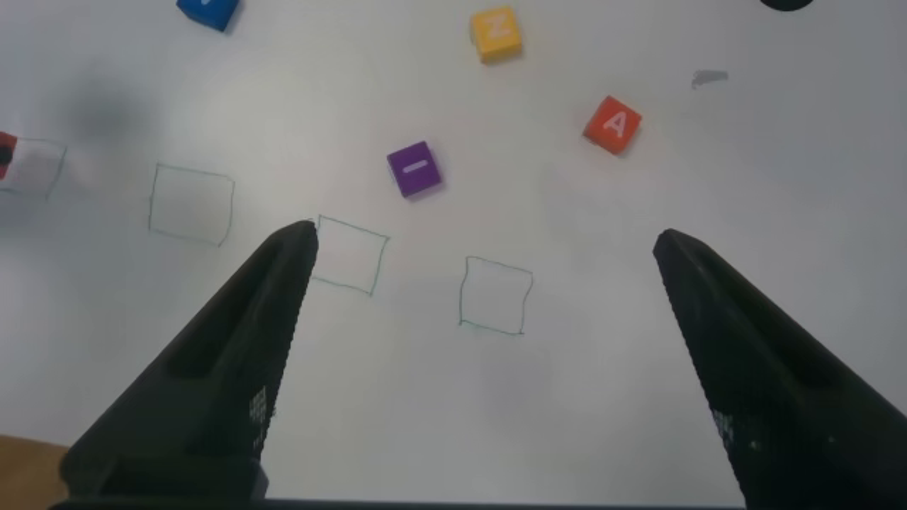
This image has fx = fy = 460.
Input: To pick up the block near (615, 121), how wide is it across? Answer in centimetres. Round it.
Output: approximately 3 centimetres
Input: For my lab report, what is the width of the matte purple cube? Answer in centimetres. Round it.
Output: approximately 3 centimetres
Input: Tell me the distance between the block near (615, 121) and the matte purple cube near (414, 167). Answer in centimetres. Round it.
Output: approximately 15 centimetres
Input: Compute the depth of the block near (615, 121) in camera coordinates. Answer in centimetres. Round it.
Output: approximately 33 centimetres
